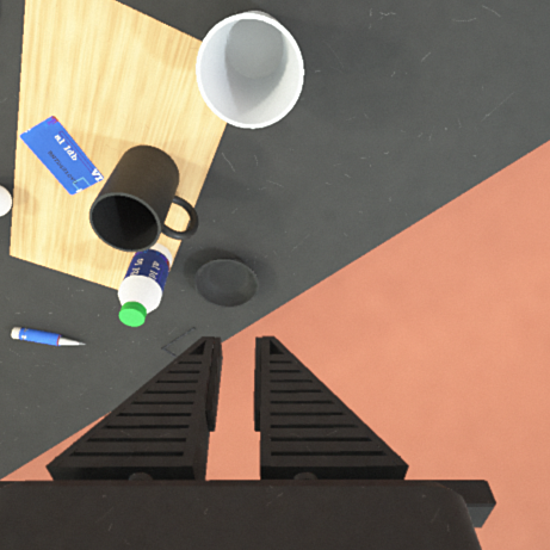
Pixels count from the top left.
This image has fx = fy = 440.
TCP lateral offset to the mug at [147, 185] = 11.1 cm left
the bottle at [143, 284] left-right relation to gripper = left
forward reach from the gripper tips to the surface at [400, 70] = 38.1 cm
